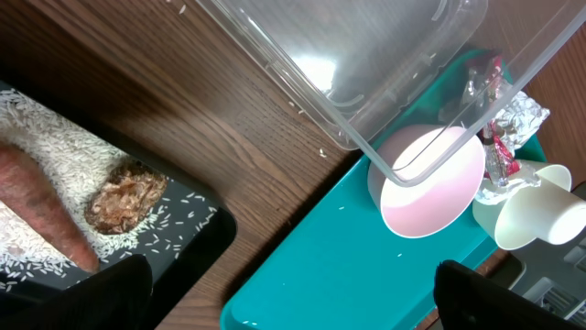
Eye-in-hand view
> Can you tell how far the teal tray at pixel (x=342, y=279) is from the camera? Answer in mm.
Approximately 371 mm.
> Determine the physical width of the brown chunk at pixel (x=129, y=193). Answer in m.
Approximately 0.036 m.
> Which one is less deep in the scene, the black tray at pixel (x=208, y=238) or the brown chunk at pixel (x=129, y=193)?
The brown chunk.
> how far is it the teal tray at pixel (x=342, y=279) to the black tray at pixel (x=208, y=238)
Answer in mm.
Approximately 187 mm.
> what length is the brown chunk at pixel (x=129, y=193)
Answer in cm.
Approximately 6.4 cm.
